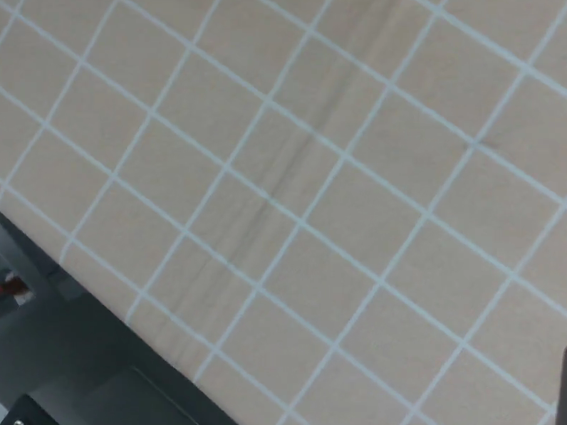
Camera-to-point (285, 262) range? Answer in cm.
32.7 cm
How long would a straight line from point (288, 103) to point (112, 59) be? Answer in cm.
10.1 cm
Am I right that point (313, 57) is closer to the camera than point (79, 317), or not? (yes/no)
yes
For the log: distance between point (285, 262) and point (313, 57)? Answer in cm.
10.3 cm
Tell me how far it is between point (79, 317) and point (146, 180). Answer in cm.
30.6 cm
Which of point (112, 59) and point (538, 240) is the camera farther from?
point (112, 59)
